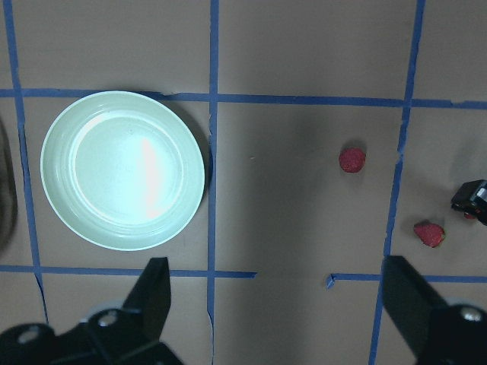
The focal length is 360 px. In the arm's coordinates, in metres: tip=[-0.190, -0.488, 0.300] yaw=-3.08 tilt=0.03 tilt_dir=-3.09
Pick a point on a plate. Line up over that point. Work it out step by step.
Plate: at (122, 170)
Going straight down, the gripper lands at: (257, 163)
Error right in the picture ≈ -0.169 m
Error up in the picture ≈ -0.006 m
Picture right, in the arm's axes = (cos(yaw), sin(yaw)) = (cos(-3.08), sin(-3.08)) = (-0.998, -0.062)
Picture up, in the arm's axes = (-sin(yaw), cos(yaw)) = (0.062, -0.998)
Move = error right × picture right + error up × picture up = -0.169 × (-0.998, -0.062) + (-0.006) × (0.062, -0.998) = (0.168, 0.016) m
Goal = tip + move = (-0.190, -0.488) + (0.168, 0.016) = (-0.022, -0.472) m
Length of the move = √(0.168² + 0.016²) = 0.169 m
Already lined up (within 0.02 m)? 0.169 ≥ 0.02, so no
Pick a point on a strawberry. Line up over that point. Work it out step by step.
Strawberry: at (430, 232)
Going straight down, the gripper lands at: (257, 163)
Error right in the picture ≈ 0.218 m
Error up in the picture ≈ -0.091 m
Picture right, in the arm's axes = (cos(yaw), sin(yaw)) = (cos(-3.08), sin(-3.08)) = (-0.998, -0.062)
Picture up, in the arm's axes = (-sin(yaw), cos(yaw)) = (0.062, -0.998)
Move = error right × picture right + error up × picture up = 0.218 × (-0.998, -0.062) + (-0.091) × (0.062, -0.998) = (-0.223, 0.077) m
Goal = tip + move = (-0.190, -0.488) + (-0.223, 0.077) = (-0.413, -0.411) m
Length of the move = √((-0.223)² + 0.077²) = 0.236 m
Already lined up (within 0.02 m)? 0.236 ≥ 0.02, so no
